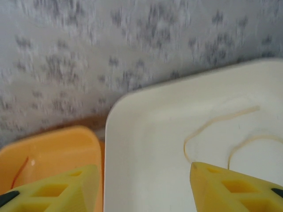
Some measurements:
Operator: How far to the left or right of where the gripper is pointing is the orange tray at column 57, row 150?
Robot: It comes to 16.4 cm left.
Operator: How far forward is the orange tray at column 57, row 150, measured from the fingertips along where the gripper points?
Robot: 19.5 cm more.
